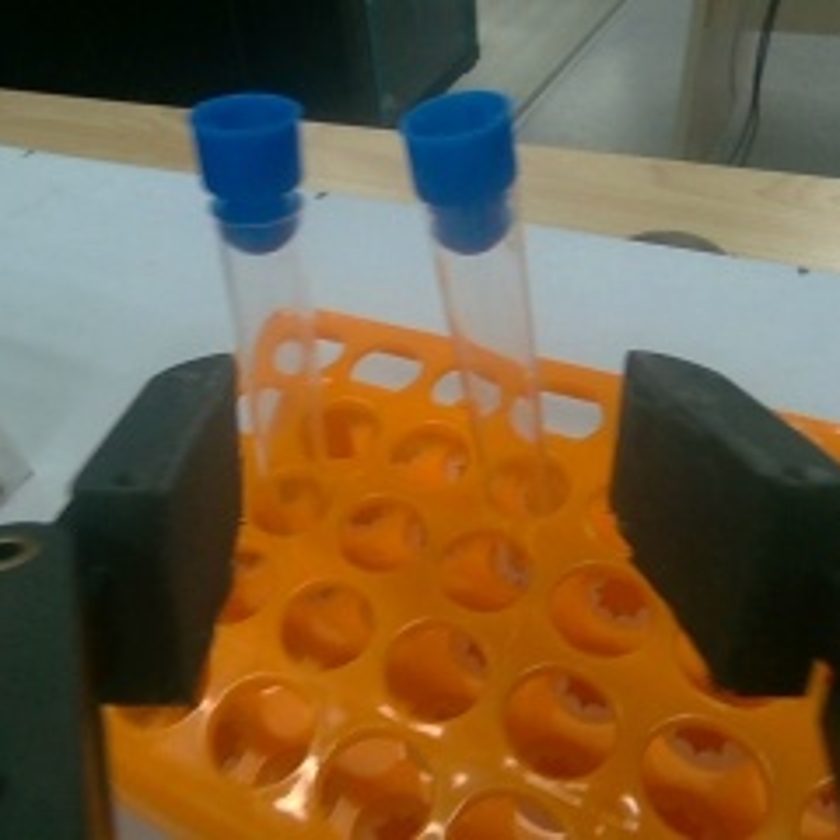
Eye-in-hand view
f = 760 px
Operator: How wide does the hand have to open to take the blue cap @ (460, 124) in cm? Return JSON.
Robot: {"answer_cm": 1.4}
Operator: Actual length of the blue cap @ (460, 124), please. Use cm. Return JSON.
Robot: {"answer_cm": 2.2}
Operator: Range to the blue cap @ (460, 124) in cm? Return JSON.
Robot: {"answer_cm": 10.6}
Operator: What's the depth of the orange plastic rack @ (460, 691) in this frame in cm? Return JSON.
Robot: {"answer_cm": 13.3}
